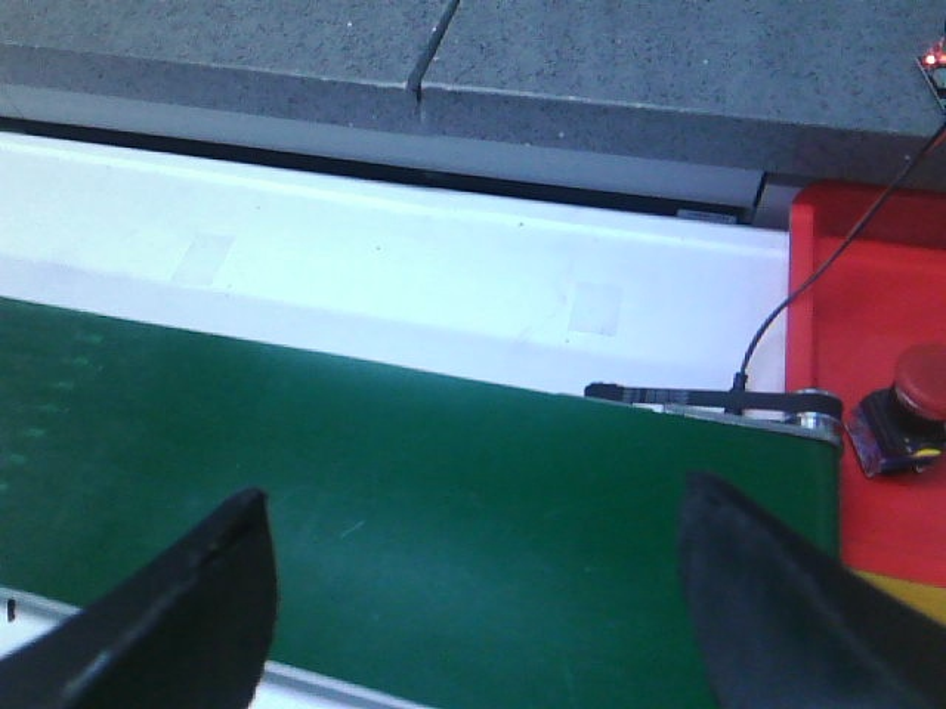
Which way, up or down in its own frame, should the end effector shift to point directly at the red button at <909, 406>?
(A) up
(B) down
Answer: (B)
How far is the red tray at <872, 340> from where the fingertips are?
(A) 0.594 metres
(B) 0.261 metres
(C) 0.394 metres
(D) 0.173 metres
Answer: (C)
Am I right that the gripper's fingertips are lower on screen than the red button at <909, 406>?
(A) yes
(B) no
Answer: (A)
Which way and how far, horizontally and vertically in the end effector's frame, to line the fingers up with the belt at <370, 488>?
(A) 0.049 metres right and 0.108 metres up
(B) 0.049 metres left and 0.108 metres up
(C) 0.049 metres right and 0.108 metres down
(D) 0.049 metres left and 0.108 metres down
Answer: (D)
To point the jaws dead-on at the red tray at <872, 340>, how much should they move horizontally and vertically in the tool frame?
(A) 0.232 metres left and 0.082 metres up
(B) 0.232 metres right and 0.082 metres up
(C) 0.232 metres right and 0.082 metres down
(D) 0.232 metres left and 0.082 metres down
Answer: (C)
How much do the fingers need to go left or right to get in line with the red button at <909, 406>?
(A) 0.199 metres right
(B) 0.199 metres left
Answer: (A)
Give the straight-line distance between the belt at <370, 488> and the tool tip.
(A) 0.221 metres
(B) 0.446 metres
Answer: (A)
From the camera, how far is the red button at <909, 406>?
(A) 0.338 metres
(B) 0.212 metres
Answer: (A)
